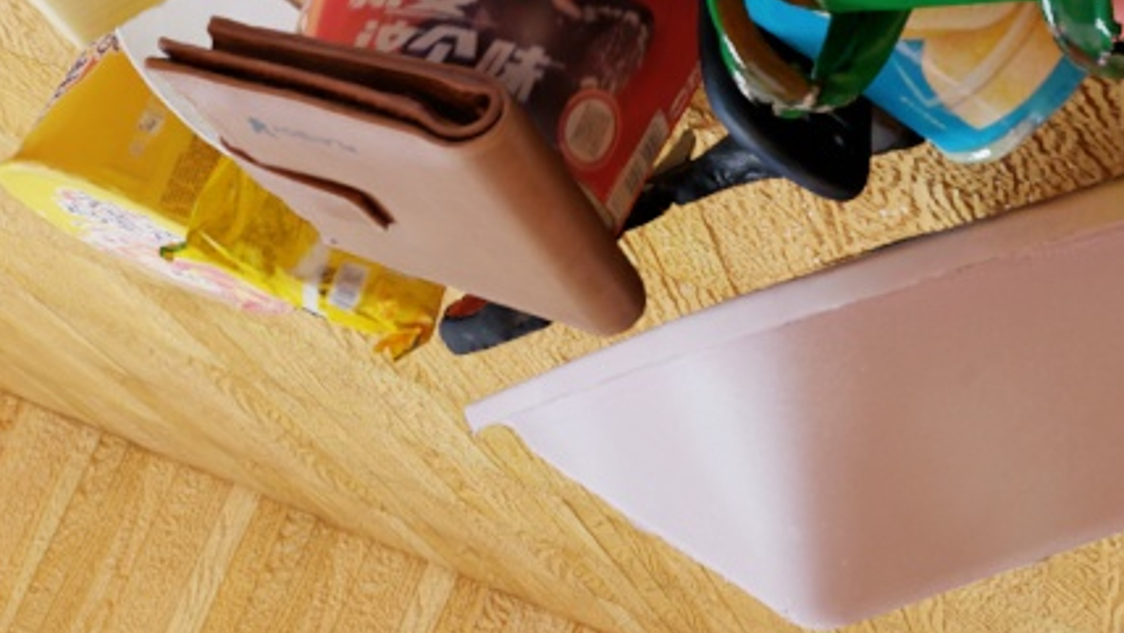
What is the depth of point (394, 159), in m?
0.643
